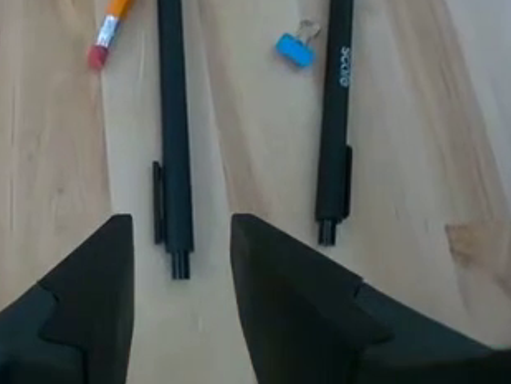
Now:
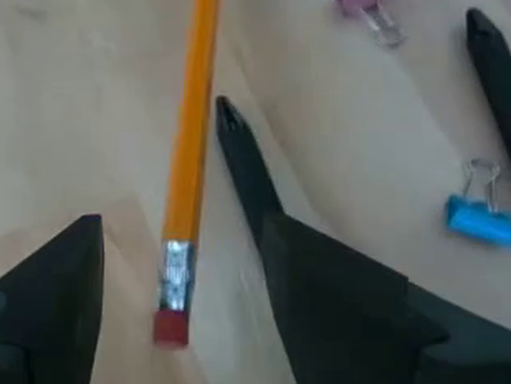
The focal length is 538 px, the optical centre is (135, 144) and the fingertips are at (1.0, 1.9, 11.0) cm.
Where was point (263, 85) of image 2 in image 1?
out of view
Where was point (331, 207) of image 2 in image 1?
[211, 17]
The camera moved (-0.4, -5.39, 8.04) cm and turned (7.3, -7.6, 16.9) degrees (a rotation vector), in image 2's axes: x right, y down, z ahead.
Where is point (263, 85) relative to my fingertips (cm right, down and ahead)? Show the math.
In image 1: out of view, so can't triangulate
Depth: about 16.5 cm
Right of the camera = (x - centre x) * depth / focal length = (263 - 135) * 16.5 / 538 = 3.9 cm
Down from the camera = (y - centre y) * depth / focal length = (85 - 144) * 16.5 / 538 = -1.8 cm
From the fingertips = (right, down, depth) - fingertips = (3.9, -1.8, 16.5) - (1.0, 1.9, 11.0) = (2.9, -3.7, 5.5) cm
Would closing now pinch that exact spot? no
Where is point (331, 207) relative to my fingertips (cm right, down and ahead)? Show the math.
In image 1: (211, 17)
Lens distortion: small
Without the rotation = (211, 17) rotated by (-7.3, 7.6, -16.9) degrees = (251, 58)
Disparity in y = 58 - 207 = -149 px
Pixels from centre = 58 - 144 = -86 px
Depth = (focal length * move down - pixels from centre * move ahead) / disparity = (538 * (-5.39) - (-86) * 8.04) / (-149) = (-2899.82 - (-691.44)) / (-149) = -2208.38 / (-149) = 14.8 cm
Right of the camera = (x - centre x) * depth / focal length = (331 - 135) * 14.8 / 538 = 5.4 cm
Down from the camera = (y - centre y) * depth / focal length = (207 - 144) * 14.8 / 538 = 1.7 cm
From the fingertips = (right, down, depth) - fingertips = (5.4, 1.7, 14.8) - (1.0, 1.9, 11.0) = (4.4, -0.2, 3.8) cm
Would closing now pinch that exact spot? no
